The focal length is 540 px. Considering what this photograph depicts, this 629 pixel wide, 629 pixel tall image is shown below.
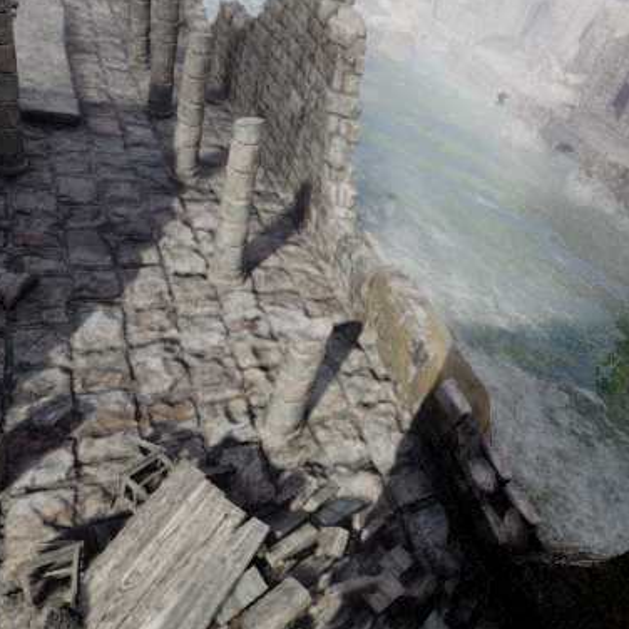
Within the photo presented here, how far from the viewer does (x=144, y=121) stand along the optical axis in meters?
14.9

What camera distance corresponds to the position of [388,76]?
38094 millimetres

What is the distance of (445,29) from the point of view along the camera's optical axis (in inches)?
1980

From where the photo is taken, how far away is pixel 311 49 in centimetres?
1213

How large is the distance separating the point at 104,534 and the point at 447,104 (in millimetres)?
36607

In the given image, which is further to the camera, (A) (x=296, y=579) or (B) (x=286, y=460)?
(B) (x=286, y=460)

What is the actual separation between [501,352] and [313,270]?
8.02 metres

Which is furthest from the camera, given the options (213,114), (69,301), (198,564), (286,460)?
(213,114)

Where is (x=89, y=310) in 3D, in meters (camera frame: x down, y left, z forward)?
(-0.07, 3.73, 9.41)

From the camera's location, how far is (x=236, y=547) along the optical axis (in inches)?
237

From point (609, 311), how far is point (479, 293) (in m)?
6.32

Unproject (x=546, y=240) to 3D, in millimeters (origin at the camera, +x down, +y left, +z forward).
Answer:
(-3558, -11114, 24604)

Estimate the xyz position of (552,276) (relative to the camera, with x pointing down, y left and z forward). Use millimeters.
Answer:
(-1618, -10281, 22101)

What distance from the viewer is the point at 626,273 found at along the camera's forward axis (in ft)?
78.7

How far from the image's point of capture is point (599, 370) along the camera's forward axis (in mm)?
17749

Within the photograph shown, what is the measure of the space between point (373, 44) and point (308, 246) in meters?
36.4

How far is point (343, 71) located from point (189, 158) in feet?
13.2

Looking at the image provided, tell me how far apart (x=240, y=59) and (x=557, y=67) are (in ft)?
117

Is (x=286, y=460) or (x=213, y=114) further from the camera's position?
(x=213, y=114)

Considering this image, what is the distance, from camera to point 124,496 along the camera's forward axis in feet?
23.1

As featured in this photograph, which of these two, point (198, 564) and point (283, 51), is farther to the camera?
point (283, 51)

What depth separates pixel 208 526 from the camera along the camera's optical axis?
20.4 feet

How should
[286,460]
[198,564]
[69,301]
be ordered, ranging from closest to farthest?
[198,564] < [286,460] < [69,301]
